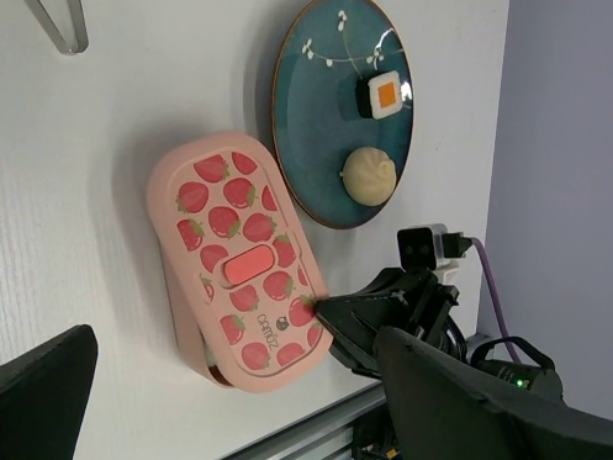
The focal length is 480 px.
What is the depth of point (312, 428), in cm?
54.3
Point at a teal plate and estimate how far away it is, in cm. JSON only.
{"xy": [343, 41], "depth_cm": 45.3}
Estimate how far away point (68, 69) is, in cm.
30.7
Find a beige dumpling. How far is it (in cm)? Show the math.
Position in the image: (370, 172)
Edge pixels: (357, 201), (382, 152)
Apparent span = sqrt((382 - 357)**2 + (201 - 152)**2) = 55 px
Physical span ~ 5.4 cm
Distance = focal length * physical span / apparent span = 480 * 5.4 / 55 = 47.1 cm
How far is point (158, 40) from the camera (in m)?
0.345
